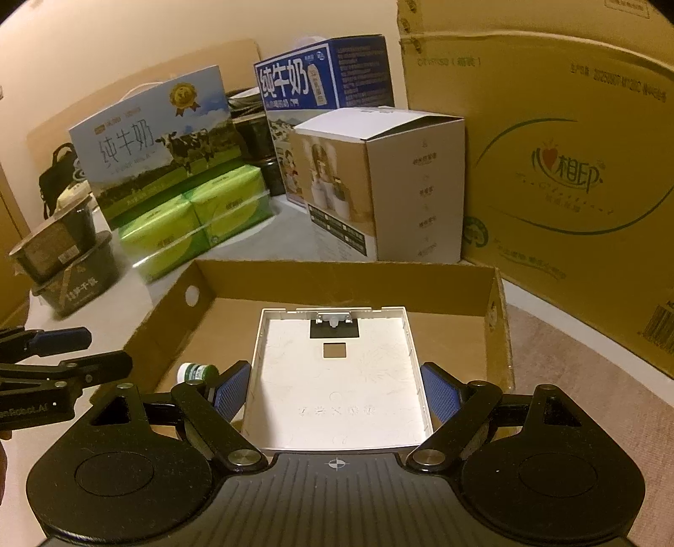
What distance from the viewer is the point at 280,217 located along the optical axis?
54.1 centimetres

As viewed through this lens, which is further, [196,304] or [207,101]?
[207,101]

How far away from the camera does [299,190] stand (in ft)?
1.740

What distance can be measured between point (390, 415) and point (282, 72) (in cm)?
45.8

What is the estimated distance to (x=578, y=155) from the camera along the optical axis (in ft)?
0.620

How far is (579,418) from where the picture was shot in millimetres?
61

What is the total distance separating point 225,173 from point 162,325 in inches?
12.67

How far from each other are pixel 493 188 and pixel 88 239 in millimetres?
631

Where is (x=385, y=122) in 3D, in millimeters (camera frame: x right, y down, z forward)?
(42, -143, 239)

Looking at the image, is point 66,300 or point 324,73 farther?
point 66,300

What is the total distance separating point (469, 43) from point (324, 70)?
0.577 ft

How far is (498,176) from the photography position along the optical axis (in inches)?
10.76

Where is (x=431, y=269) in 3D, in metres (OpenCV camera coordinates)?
(0.085, -0.020, 0.276)

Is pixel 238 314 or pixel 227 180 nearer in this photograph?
pixel 238 314

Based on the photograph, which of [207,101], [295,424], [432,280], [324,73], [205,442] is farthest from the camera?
[207,101]

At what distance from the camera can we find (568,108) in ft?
0.564

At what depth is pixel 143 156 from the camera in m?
0.409

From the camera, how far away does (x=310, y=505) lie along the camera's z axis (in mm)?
45

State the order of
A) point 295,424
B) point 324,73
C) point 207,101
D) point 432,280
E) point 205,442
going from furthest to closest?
point 207,101
point 324,73
point 432,280
point 295,424
point 205,442

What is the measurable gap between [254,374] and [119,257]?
61.0cm

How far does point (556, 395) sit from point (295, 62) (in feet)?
1.464

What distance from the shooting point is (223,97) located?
0.438m

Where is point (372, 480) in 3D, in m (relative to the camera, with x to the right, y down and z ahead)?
(0.007, 0.036, 0.052)
